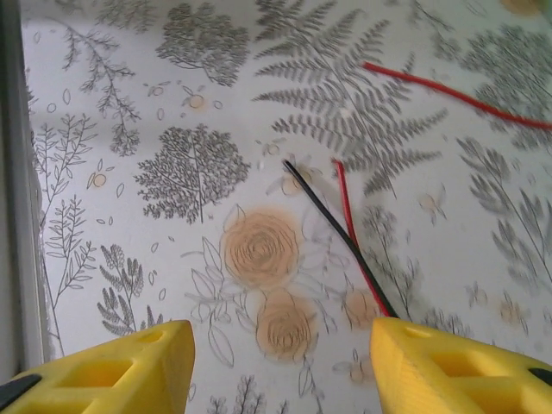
The scene depth at point (85, 232) is 0.181 metres.
The straight-line distance between point (159, 214) and point (521, 103) is 0.214 metres.
Measured from the camera, point (234, 302) is 0.166 metres away.
Point (406, 202) is at a depth of 0.177 metres.
Looking through the camera, point (225, 236) is about 0.176 metres away.
The estimated depth of point (207, 293) from the camera is 0.168 metres.
The distance between the lens and point (159, 214) is 0.182 metres.
